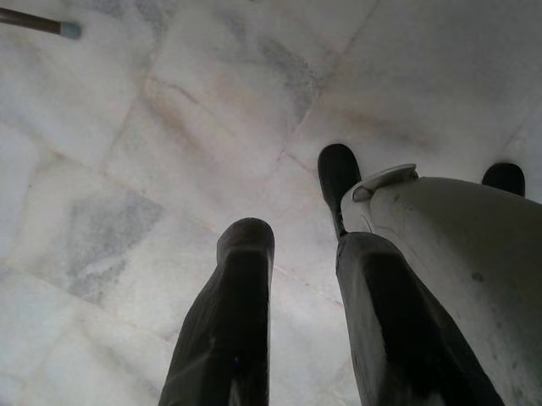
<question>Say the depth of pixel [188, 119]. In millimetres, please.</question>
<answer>626 millimetres</answer>
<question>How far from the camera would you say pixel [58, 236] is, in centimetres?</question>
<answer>68.3 centimetres</answer>
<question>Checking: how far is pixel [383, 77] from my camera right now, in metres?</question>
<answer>0.585 metres</answer>
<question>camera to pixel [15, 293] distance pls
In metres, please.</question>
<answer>0.711 metres</answer>
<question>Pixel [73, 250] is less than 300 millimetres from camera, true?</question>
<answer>no</answer>
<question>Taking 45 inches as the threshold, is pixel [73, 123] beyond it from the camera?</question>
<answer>no</answer>
